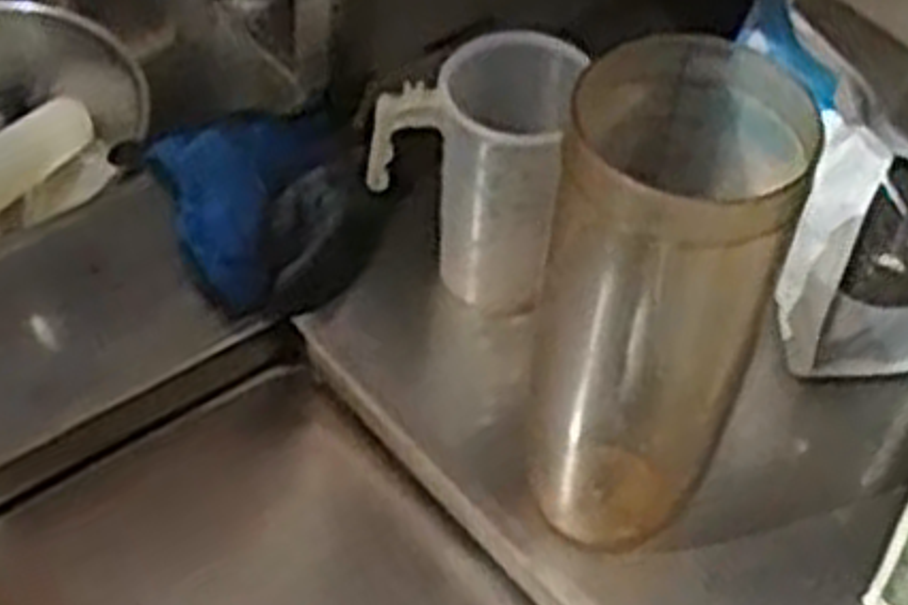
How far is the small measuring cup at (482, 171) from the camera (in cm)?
76.3
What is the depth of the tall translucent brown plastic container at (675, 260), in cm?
63.3
